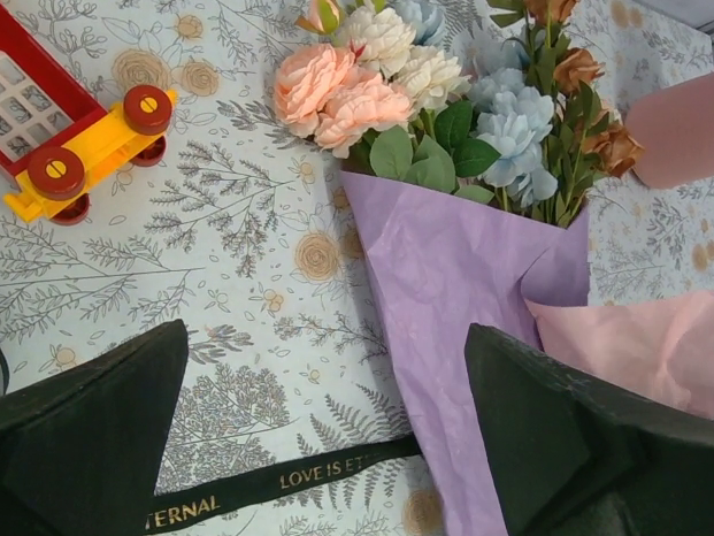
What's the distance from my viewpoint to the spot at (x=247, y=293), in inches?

14.3in.

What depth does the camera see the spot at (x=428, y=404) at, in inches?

15.6in.

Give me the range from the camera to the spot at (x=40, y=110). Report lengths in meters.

0.301m.

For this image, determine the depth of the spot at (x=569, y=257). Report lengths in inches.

18.1in.

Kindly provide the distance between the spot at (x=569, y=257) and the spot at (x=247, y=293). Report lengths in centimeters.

29.2cm.

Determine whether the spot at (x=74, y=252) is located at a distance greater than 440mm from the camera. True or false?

False.

